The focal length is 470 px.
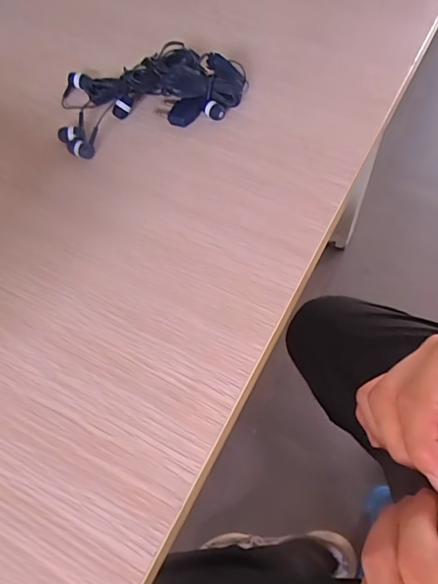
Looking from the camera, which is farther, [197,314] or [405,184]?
[405,184]

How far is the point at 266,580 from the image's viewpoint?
0.459 m

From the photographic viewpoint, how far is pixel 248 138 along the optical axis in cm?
33.8

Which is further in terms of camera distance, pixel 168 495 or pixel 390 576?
pixel 168 495

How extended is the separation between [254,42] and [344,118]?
0.364 ft

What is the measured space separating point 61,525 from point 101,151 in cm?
24.3

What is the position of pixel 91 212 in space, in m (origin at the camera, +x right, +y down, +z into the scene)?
(-0.085, -0.053, 0.312)

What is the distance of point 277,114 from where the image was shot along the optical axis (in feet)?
1.135

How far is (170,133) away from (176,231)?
0.292ft

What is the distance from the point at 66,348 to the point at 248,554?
14.66 inches

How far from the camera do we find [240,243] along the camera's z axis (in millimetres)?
294

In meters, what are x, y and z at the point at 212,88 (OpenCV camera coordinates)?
(-0.005, -0.150, 0.344)

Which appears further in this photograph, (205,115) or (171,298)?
(205,115)

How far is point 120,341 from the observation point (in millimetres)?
264

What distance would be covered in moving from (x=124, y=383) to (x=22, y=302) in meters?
0.084

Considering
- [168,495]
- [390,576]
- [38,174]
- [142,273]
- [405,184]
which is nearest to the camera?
[390,576]

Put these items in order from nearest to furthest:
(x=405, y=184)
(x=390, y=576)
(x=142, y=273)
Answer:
(x=390, y=576) < (x=142, y=273) < (x=405, y=184)

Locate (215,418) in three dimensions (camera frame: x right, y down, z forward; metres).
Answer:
(-0.002, 0.065, 0.240)

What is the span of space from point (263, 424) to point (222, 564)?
46.3cm

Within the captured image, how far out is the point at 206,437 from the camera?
0.773ft

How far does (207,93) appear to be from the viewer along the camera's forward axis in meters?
0.346

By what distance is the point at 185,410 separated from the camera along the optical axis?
9.54 inches

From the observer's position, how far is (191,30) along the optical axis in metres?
0.407
